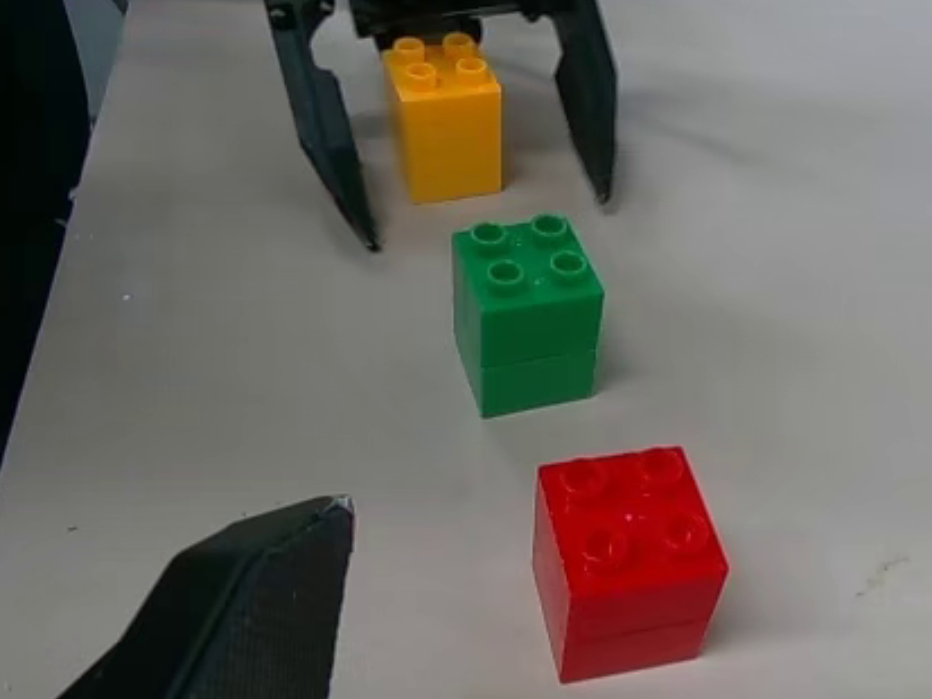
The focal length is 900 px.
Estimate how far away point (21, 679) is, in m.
0.170
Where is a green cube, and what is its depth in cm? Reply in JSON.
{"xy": [529, 296], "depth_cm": 19.8}
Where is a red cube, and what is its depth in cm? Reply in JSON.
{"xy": [628, 562], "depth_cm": 15.4}
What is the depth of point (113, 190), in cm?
26.7
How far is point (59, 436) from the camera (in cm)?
20.7
